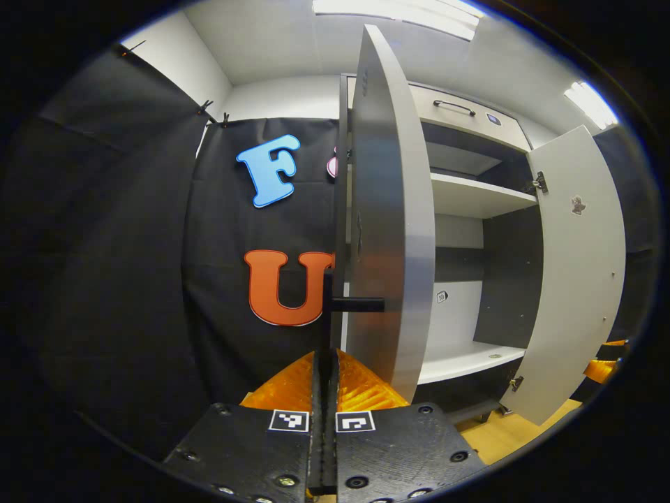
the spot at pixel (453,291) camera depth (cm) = 60
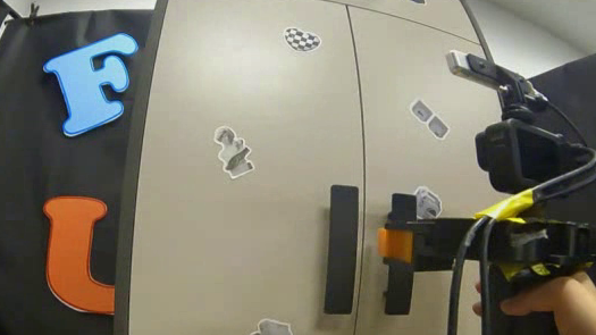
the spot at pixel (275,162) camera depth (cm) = 38
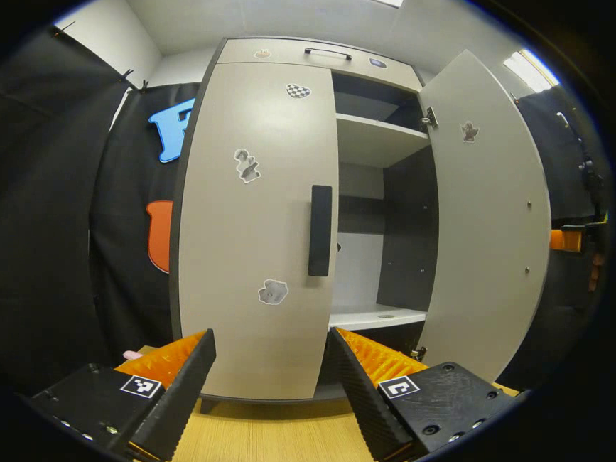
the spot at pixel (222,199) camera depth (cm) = 31
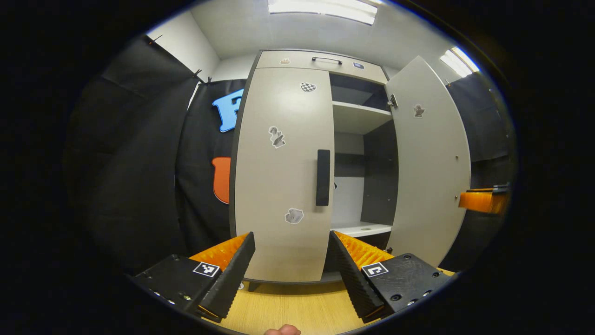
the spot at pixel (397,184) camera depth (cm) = 40
